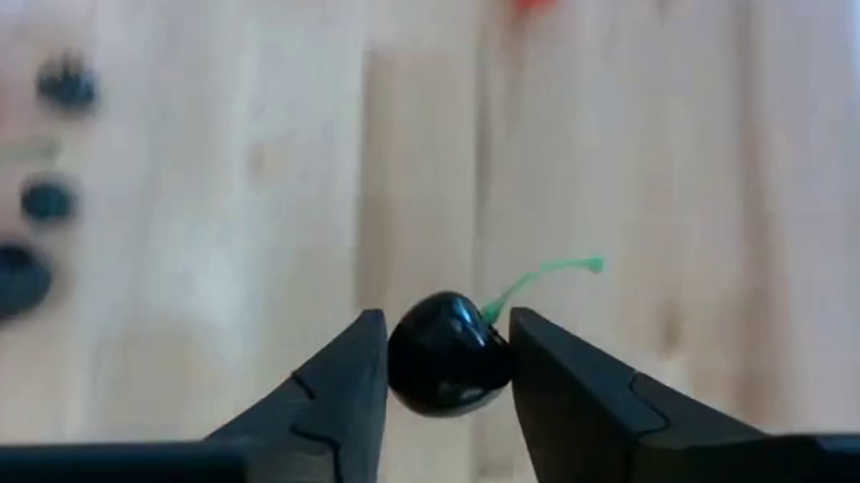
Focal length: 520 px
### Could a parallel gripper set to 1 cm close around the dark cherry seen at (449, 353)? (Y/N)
N

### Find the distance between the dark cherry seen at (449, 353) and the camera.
10.0 cm from the camera.

